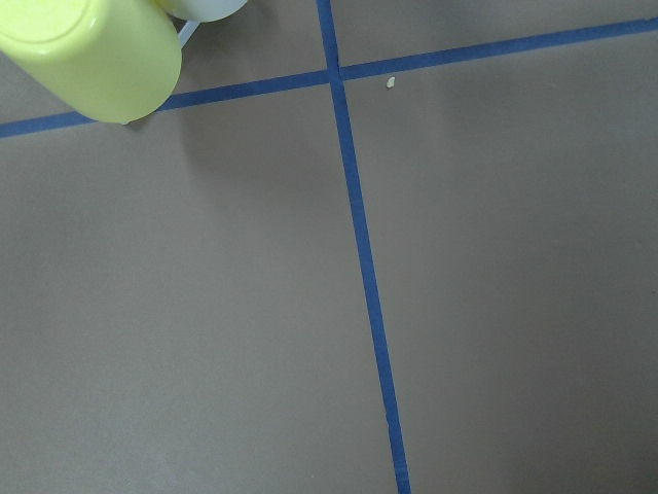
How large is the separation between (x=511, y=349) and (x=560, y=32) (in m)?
0.237

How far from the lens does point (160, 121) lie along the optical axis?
0.345 meters

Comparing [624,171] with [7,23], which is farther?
[624,171]

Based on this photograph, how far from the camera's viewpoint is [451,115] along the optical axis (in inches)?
13.80

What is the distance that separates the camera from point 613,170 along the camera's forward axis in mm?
356

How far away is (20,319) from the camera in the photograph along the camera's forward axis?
351mm

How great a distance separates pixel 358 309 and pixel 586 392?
18.8cm

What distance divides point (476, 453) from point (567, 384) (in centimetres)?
8.7

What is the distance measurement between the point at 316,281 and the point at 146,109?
16.4cm

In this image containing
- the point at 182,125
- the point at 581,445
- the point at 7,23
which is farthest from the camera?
the point at 581,445

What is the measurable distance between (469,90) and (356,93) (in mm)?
83

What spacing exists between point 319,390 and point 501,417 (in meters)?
0.141

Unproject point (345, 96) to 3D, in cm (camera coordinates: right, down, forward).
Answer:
(1.2, -11.2, 34.8)

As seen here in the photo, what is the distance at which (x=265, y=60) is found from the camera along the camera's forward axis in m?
0.345

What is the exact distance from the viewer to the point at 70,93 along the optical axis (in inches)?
8.80

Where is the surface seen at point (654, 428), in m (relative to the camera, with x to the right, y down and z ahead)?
(0.253, 0.139, 0.370)

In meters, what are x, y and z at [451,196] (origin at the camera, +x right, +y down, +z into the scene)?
(0.091, -0.040, 0.354)

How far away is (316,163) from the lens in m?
0.350

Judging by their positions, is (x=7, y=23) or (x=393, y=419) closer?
(x=7, y=23)

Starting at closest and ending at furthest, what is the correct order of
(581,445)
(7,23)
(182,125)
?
(7,23) → (182,125) → (581,445)

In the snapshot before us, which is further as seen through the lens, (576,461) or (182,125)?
(576,461)

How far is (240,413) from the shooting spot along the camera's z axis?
1.183 ft

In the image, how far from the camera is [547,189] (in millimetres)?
356
